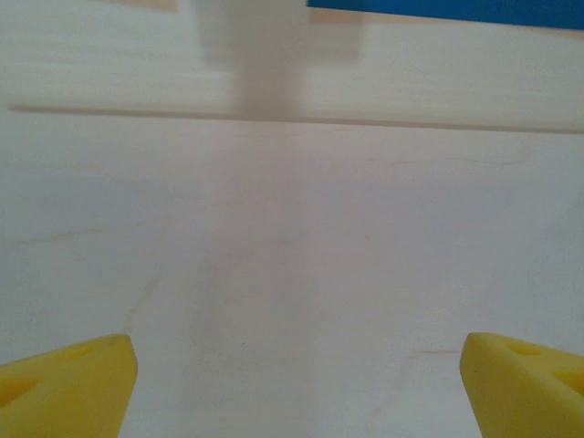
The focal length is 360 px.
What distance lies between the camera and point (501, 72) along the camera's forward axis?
43.7 centimetres

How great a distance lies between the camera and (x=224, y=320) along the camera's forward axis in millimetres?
275

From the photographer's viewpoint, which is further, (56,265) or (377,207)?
(377,207)

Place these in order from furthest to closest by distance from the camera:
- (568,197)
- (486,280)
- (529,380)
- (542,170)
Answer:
(542,170), (568,197), (486,280), (529,380)

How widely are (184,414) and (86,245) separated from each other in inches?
6.51

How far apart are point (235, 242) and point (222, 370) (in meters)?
0.112

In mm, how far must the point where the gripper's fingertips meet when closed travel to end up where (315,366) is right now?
183

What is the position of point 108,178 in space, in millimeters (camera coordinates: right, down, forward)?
(-184, -40, 357)

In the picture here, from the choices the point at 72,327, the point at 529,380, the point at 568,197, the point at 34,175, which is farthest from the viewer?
the point at 568,197

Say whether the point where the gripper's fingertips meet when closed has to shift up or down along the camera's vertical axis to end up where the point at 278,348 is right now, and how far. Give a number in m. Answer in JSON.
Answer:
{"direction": "down", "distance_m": 0.061}

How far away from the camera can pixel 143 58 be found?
0.390 metres

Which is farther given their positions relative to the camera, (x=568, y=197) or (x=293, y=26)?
(x=568, y=197)

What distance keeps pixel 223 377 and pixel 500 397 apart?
0.208 m

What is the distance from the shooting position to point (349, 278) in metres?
0.312

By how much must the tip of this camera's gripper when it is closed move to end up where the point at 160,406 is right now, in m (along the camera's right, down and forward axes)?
(-0.088, 0.089, 0.140)

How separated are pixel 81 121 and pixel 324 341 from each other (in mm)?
360

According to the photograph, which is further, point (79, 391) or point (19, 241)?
point (19, 241)

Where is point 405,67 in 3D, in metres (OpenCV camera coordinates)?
(0.134, -0.179, 0.422)

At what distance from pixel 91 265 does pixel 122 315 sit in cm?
5.6

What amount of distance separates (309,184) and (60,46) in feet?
0.981

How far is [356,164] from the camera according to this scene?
1.341ft

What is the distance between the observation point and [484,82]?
0.445 m

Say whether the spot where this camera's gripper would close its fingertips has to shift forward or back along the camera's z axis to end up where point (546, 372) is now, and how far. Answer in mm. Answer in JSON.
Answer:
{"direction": "back", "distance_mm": 25}

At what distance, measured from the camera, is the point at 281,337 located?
27.2 cm

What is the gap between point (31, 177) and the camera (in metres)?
0.347

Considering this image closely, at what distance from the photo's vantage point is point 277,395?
0.805ft

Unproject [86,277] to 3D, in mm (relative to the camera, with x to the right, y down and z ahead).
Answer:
(-166, 48, 286)
